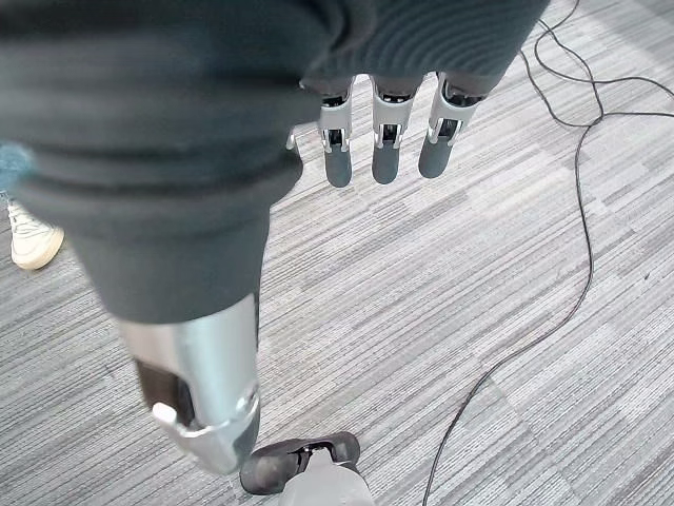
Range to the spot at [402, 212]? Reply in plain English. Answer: Its depth is about 66.0 cm.
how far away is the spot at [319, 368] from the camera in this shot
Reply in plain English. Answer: 54.7 cm or so.
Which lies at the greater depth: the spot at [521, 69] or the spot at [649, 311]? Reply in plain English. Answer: The spot at [521, 69] lies farther out.
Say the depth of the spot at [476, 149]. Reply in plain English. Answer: Close to 72.6 cm.
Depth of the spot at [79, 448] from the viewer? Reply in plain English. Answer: Depth: 49.5 cm.
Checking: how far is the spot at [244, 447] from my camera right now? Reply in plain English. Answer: Around 8.2 cm.
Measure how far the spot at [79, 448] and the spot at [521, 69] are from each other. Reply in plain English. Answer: About 120.1 cm, straight-line.
